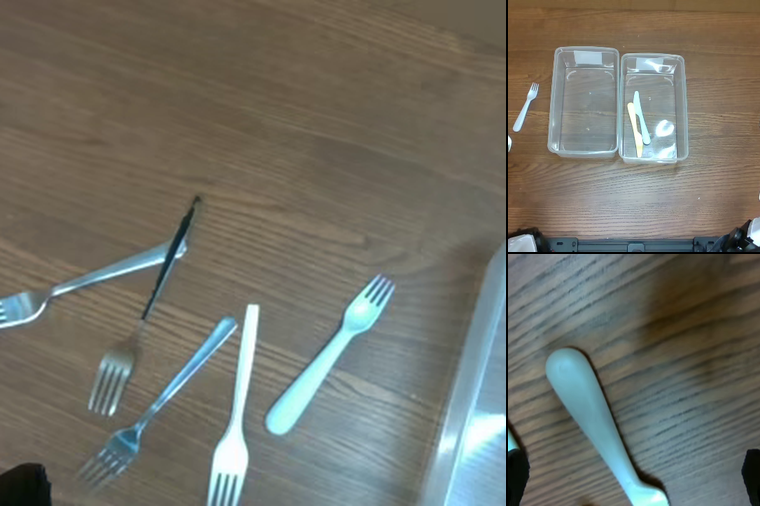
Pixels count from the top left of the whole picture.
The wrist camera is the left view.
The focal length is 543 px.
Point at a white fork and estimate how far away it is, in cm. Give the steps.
Location: (323, 360)
Opposite edges: (268, 432), (388, 280)
Size in pixels = sqrt((388 - 268)**2 + (432 - 280)**2) = 194 px
Real size ~ 16.5 cm
Depth = focal length * real size / size in pixels = 543 * 16.5 / 194 = 46.2 cm
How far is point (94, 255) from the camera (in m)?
0.468
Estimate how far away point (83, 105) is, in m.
0.509
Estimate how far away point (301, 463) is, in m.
0.430
